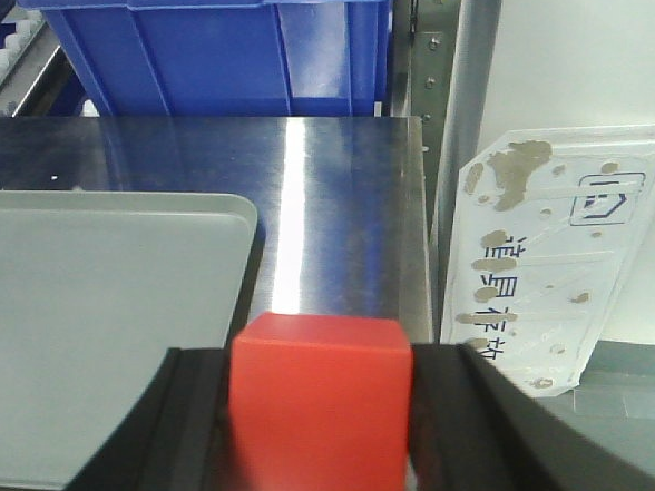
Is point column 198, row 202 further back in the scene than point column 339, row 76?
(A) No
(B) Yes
A
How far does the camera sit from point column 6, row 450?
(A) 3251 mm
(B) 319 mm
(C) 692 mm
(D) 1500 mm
B
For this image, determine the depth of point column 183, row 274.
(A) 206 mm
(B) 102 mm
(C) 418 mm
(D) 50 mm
C
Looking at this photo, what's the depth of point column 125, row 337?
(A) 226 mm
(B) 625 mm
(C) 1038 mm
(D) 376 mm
D
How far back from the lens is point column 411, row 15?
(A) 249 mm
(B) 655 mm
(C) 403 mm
B
